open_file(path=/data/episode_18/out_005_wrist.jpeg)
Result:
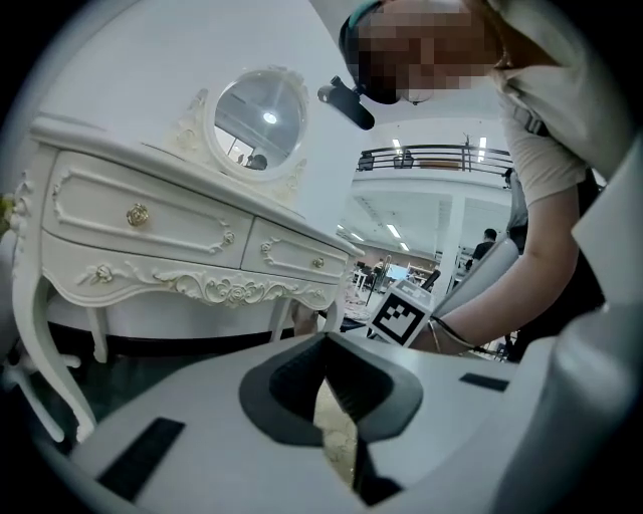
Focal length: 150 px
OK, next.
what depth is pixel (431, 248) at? Approx. 419.4cm
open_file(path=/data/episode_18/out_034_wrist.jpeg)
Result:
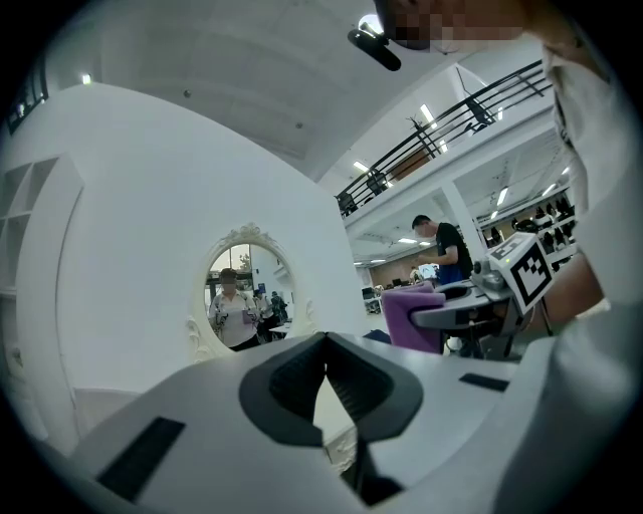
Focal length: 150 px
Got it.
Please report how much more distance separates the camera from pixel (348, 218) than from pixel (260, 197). Approx. 266.3cm
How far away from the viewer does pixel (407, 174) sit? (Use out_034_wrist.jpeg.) Approx. 250.9cm
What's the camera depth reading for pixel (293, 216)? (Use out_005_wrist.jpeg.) Approx. 35.2cm
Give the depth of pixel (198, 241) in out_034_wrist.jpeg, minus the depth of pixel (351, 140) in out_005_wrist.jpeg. -44.4cm
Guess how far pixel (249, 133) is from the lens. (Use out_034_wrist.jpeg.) Approx. 331.0cm
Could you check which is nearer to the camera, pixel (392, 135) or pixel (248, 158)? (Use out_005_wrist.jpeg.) Pixel (248, 158)
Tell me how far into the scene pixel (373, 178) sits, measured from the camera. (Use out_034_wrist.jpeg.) Approx. 312.1cm
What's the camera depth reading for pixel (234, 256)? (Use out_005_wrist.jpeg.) Approx. 28.7cm
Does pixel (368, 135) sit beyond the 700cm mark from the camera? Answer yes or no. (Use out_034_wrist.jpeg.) No
